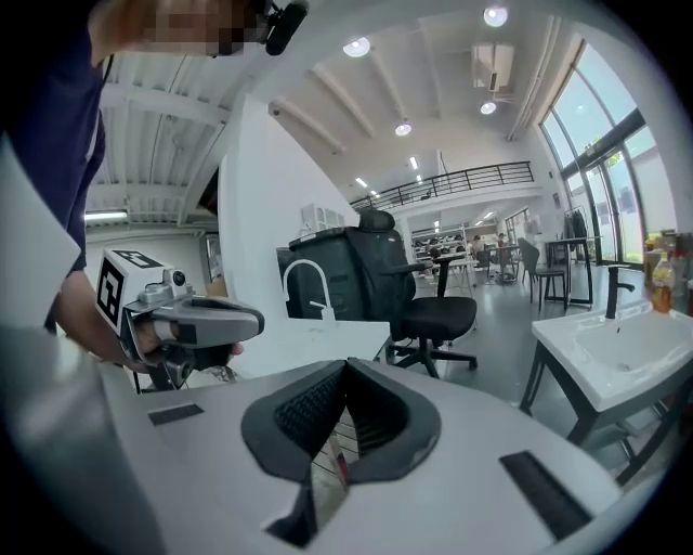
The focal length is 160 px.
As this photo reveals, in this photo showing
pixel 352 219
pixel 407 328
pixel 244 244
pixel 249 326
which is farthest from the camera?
pixel 352 219

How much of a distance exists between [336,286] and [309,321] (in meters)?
0.29

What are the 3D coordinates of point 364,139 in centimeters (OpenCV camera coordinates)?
(63.4, -555.2, 524.1)

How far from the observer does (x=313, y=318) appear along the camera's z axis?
3.839 ft

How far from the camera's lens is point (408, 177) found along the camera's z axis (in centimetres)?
531.9

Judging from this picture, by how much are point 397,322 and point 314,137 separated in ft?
22.83

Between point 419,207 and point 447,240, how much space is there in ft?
5.06

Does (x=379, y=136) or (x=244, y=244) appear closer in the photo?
(x=244, y=244)

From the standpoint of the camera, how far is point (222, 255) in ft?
4.98

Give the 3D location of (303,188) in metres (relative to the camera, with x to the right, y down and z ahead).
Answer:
(-0.763, -1.588, 2.540)

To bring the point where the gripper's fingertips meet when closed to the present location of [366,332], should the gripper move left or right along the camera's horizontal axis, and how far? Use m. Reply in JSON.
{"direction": "right", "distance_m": 0.081}

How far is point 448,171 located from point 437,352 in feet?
21.05

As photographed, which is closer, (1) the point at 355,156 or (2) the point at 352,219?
(2) the point at 352,219

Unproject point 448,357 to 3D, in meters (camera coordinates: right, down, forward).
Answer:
(0.621, 0.473, 0.865)

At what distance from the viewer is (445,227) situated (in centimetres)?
604.4

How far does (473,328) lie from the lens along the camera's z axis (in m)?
1.30

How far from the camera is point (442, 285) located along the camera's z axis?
1046mm

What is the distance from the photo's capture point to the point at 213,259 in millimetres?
2071

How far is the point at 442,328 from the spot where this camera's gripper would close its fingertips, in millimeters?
657

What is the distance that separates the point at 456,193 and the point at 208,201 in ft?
22.23

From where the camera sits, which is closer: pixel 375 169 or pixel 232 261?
pixel 232 261

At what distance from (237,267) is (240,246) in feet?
0.46

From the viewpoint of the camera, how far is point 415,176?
519.3cm

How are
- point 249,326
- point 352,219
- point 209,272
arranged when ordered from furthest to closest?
1. point 352,219
2. point 209,272
3. point 249,326

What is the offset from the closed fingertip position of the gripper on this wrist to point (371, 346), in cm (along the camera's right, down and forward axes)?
(8.8, 17.3, 43.1)

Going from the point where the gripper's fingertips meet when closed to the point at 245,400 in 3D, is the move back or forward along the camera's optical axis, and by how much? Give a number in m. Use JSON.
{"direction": "back", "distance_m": 0.055}

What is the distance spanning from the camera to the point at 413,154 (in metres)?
4.83
